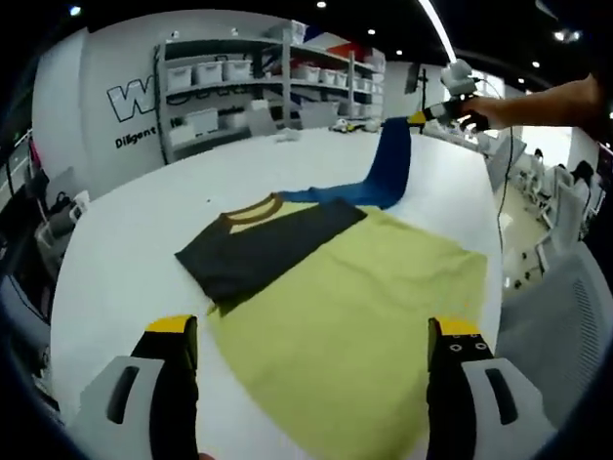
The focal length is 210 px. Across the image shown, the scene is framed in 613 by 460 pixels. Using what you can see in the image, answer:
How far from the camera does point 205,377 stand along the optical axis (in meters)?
0.15

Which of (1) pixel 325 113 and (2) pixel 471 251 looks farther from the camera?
(1) pixel 325 113

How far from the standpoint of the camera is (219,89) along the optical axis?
2074 mm

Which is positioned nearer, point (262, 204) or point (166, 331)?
point (166, 331)

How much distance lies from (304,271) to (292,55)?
3.48 meters

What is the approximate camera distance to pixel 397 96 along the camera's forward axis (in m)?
4.18

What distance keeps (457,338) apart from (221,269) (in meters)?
0.27

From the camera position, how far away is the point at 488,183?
60.2 cm

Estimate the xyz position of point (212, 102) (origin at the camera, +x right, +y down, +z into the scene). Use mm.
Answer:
(-1227, -1638, 2102)

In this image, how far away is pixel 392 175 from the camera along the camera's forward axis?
443mm

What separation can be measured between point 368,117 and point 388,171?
4.35 m

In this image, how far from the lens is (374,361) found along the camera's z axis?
6.44 inches

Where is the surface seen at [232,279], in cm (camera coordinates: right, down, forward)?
(-9.3, 6.3, 24.6)

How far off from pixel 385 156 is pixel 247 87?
2845 millimetres

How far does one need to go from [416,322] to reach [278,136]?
1.04 meters

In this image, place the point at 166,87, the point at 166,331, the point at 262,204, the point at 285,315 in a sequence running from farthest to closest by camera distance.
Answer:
1. the point at 166,87
2. the point at 262,204
3. the point at 285,315
4. the point at 166,331

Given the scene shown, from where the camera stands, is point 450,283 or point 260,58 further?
point 260,58

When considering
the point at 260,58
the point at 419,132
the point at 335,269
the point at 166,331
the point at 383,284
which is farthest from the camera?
the point at 260,58

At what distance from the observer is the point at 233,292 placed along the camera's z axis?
0.748ft

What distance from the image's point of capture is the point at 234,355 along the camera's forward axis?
17.0cm

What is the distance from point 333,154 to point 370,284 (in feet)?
2.03

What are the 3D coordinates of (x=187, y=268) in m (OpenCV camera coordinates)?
(-0.172, 0.055, 0.263)

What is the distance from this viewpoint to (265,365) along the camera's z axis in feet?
0.54
